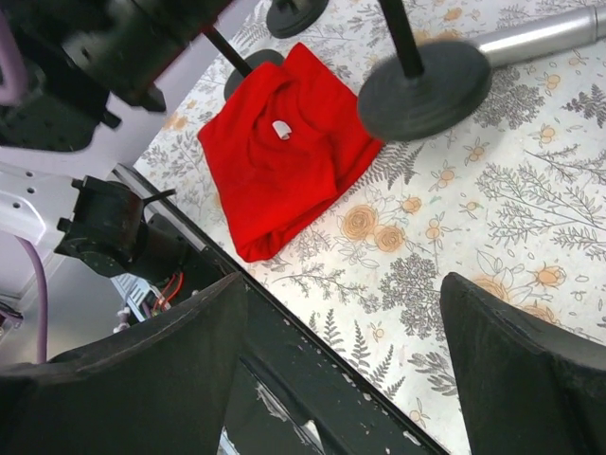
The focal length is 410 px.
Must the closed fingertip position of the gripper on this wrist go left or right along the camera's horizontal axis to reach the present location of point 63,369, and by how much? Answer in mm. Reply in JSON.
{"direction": "left", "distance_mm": 53}

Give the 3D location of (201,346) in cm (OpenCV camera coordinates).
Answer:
(-2.6, 3.0, 10.7)

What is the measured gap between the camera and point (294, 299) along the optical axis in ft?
1.383

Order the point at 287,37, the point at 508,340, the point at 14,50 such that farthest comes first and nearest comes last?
the point at 287,37 > the point at 14,50 > the point at 508,340

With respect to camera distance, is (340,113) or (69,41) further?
(340,113)

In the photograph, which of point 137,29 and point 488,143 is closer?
point 137,29

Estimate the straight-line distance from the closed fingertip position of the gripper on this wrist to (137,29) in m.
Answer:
0.185

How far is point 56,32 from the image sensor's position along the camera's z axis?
242 millimetres

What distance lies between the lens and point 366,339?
1.175ft

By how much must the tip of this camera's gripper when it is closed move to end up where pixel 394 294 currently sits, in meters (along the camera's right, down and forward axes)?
(0.068, 0.040, 0.213)

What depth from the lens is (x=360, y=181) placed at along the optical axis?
17.24 inches

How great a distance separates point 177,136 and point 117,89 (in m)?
0.450

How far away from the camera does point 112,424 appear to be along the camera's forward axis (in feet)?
0.225

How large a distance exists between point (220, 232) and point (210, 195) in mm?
68

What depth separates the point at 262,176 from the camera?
1.578ft

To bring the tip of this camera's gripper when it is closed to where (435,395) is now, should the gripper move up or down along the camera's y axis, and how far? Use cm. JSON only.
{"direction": "down", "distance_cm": 11.1}

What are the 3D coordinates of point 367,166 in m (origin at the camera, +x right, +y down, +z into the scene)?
(0.070, -0.065, 0.436)

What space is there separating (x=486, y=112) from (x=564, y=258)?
166 mm

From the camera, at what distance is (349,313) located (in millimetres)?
379

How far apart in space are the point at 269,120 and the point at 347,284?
25.0cm

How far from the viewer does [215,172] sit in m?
0.551

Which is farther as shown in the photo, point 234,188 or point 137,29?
point 234,188

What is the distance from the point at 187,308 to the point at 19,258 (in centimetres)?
76.1

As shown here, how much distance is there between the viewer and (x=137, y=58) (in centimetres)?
24.4

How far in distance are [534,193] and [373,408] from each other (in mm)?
224

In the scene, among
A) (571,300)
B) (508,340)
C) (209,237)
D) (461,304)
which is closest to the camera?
(508,340)

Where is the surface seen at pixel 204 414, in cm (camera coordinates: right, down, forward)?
(-2.5, 4.9, 10.9)
